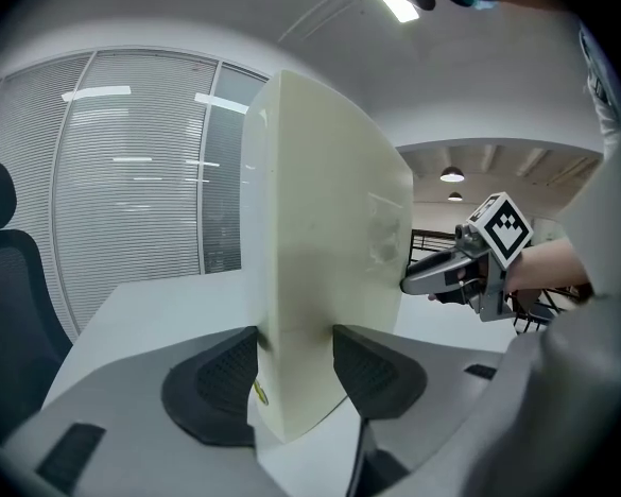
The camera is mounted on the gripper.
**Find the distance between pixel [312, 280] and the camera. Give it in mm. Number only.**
93

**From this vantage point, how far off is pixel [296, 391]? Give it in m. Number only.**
0.097

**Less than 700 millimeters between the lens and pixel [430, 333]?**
yes

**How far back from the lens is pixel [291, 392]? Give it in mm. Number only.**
95

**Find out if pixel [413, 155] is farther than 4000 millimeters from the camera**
no

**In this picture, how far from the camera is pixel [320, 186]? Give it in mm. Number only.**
87

